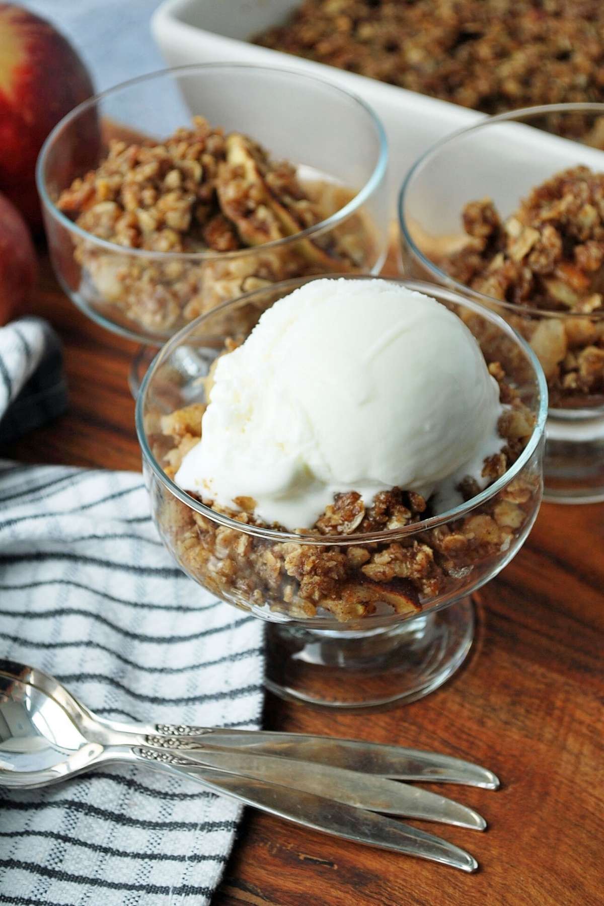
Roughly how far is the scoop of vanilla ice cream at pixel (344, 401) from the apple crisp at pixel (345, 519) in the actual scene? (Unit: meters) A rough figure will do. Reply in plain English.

The Euclidean distance from the scoop of vanilla ice cream at pixel (344, 401) to the apple crisp at pixel (345, 519) measures 0.03 meters.

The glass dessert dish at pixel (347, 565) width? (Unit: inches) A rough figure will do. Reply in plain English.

A gripper closing on the glass dessert dish at pixel (347, 565) needs an opening of about 4 inches.

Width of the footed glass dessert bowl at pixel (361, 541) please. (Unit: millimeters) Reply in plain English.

The estimated width of the footed glass dessert bowl at pixel (361, 541) is 95 millimeters.

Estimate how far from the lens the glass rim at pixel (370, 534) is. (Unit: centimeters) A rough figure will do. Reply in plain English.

In this image, the depth of the glass rim at pixel (370, 534) is roughly 33 centimeters.

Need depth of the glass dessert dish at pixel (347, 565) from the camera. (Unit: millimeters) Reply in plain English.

The z-distance from the camera to the glass dessert dish at pixel (347, 565) is 348 millimeters.

